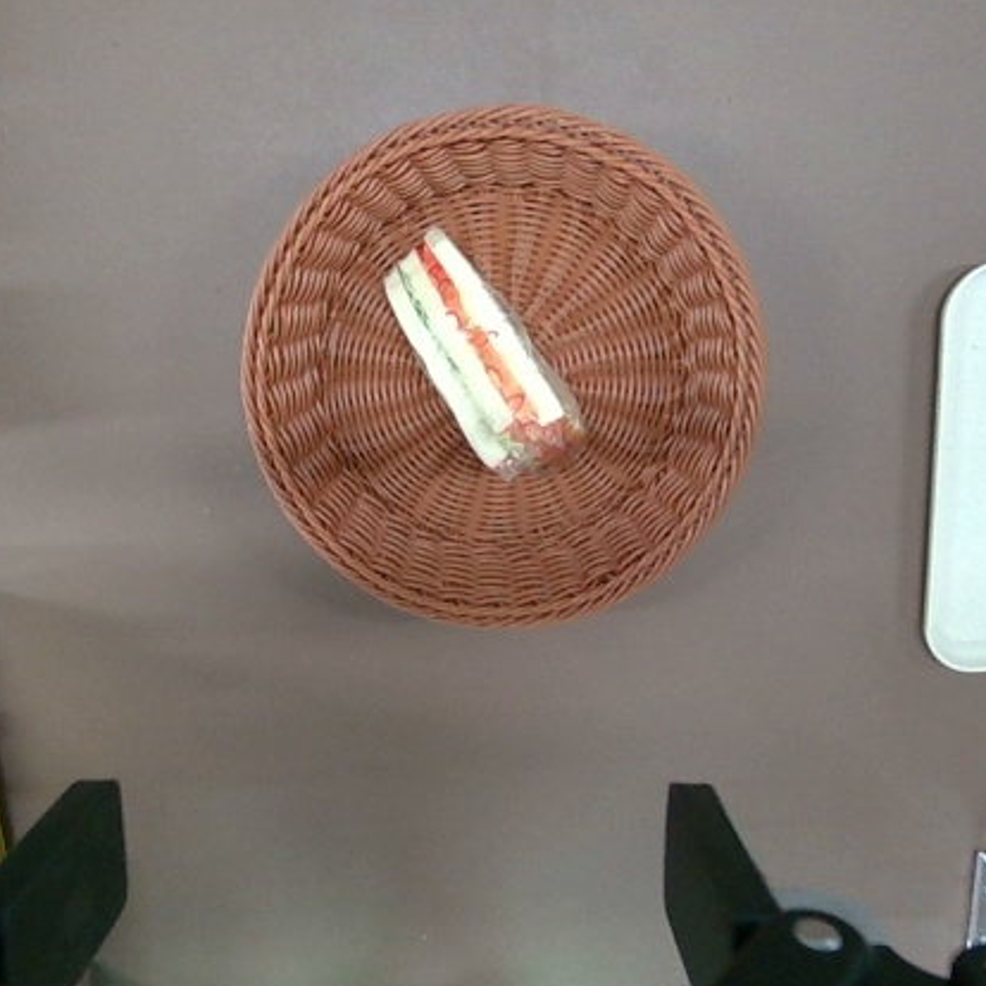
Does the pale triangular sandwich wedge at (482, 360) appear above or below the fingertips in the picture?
above
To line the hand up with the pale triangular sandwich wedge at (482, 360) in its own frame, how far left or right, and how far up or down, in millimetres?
20 mm right / 71 mm up
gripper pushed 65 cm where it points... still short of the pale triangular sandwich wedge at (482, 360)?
no
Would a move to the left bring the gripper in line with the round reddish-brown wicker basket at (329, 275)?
yes
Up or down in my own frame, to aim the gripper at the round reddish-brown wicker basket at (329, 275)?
up
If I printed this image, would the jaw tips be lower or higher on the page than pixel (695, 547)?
lower
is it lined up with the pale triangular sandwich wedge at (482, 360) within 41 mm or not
no
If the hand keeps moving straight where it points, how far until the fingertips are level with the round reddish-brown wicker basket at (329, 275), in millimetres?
about 399 mm
